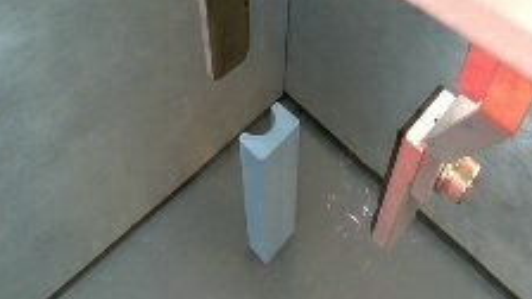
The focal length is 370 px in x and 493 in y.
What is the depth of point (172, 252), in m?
0.330
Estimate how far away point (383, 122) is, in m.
0.353
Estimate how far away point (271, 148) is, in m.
0.250
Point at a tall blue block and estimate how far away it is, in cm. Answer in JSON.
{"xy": [269, 160], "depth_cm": 25.1}
